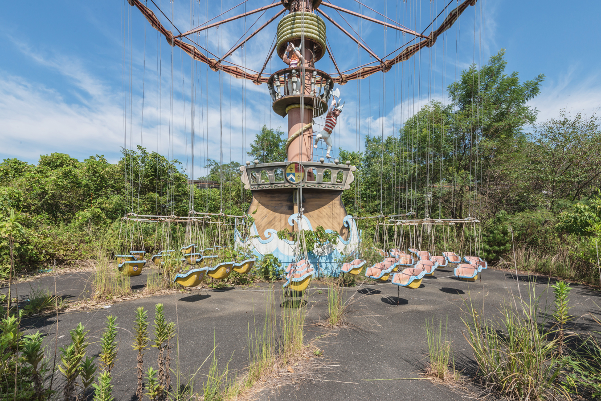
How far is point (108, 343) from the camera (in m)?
1.690
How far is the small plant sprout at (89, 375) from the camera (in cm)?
152.8
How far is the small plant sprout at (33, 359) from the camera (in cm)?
152.9
